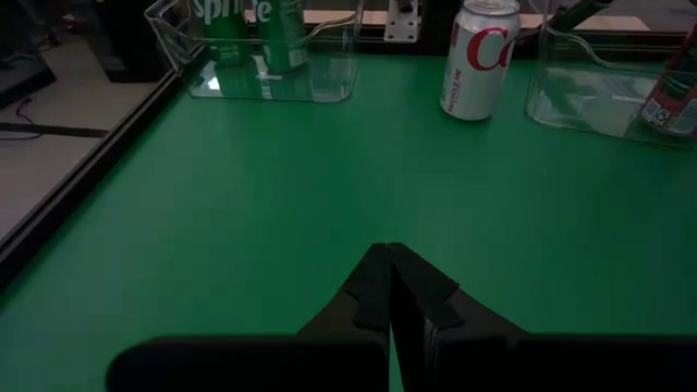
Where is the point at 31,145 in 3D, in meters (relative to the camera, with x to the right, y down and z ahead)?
(-1.662, -0.280, 1.812)

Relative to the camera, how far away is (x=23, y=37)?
2.216 metres

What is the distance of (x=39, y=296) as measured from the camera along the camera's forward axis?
11.29 inches

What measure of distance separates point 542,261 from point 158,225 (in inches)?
13.68

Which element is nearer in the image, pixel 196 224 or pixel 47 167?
pixel 196 224

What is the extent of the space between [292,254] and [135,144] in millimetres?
261

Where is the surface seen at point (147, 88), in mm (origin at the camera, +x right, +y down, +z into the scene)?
(-1276, -693, 2193)

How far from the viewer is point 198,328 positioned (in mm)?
265

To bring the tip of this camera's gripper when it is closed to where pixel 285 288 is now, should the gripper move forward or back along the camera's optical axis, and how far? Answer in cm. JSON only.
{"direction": "forward", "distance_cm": 17.6}

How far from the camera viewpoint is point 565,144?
1.294 feet

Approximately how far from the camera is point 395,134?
1.367 feet

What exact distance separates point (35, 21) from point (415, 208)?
3.566m

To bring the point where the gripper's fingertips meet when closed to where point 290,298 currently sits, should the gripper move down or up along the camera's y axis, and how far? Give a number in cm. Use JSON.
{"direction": "down", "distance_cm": 6.0}

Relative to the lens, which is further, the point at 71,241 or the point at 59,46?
the point at 59,46

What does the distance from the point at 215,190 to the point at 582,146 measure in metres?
0.404

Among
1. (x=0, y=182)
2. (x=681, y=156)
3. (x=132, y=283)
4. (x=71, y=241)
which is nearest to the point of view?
(x=132, y=283)

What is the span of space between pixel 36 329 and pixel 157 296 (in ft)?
0.291

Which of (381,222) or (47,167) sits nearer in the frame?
(381,222)

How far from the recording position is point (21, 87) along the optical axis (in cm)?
215.8

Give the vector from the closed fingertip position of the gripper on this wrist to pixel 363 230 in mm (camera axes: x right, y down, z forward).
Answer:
(1, 9, 213)

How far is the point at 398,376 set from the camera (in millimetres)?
239

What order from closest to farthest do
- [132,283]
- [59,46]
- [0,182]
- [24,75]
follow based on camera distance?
[132,283], [0,182], [24,75], [59,46]

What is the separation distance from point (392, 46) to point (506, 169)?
0.952 ft

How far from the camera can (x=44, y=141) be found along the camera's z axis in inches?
72.41

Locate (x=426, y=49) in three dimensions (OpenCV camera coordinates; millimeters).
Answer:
(116, -232, 543)

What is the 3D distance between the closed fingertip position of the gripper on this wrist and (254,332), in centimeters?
19.1

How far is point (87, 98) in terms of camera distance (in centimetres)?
212.7
